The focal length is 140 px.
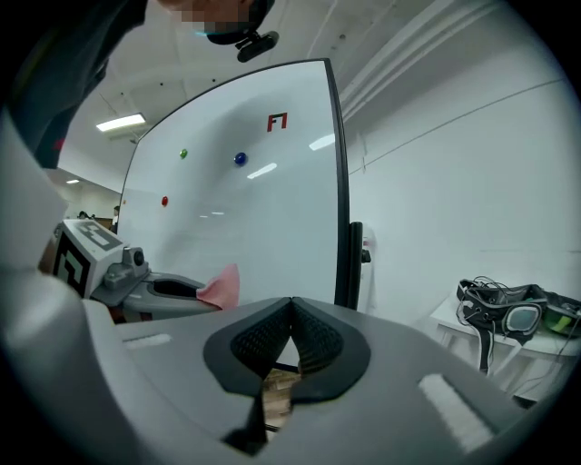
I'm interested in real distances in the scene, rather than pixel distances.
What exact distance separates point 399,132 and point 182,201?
2.025m

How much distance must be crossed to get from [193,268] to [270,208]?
0.837 feet

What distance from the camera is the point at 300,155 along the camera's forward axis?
0.257 metres

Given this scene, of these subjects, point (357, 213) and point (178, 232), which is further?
point (357, 213)

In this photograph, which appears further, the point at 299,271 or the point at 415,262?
the point at 415,262

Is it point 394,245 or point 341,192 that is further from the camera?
point 394,245

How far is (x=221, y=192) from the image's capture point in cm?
29.0

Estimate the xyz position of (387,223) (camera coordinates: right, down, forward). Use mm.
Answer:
(1056, -58, 1373)

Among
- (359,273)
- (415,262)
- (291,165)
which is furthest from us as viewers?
(415,262)

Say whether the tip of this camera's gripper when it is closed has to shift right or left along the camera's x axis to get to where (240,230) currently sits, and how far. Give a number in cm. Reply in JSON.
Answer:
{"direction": "left", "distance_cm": 10.5}

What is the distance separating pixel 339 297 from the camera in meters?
0.219

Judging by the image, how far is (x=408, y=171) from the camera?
1.119m

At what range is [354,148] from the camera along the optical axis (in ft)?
6.176

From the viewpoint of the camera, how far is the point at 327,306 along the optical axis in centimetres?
8.6

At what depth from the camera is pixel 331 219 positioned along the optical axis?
0.777 ft

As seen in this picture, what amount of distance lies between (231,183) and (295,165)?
150 millimetres

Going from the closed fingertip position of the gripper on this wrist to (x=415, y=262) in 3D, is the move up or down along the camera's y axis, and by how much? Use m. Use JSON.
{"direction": "down", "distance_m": 0.261}

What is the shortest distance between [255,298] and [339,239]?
0.662 ft

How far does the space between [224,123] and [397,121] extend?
1924 mm

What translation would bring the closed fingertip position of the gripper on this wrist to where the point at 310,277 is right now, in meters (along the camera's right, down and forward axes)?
(0.038, 0.034, 0.131)

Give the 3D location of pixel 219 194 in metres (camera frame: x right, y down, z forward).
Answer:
(-0.174, -0.080, 0.291)

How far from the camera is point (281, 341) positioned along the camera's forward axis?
8.7 cm

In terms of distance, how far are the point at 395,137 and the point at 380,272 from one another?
1592mm

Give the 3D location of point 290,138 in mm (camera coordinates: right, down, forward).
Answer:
(-8, -196, 265)

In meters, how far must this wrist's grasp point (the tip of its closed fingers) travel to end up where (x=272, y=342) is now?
0.039

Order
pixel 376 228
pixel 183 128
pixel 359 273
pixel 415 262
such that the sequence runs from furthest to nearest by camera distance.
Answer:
1. pixel 376 228
2. pixel 415 262
3. pixel 183 128
4. pixel 359 273

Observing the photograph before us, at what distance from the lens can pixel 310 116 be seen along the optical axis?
259 millimetres
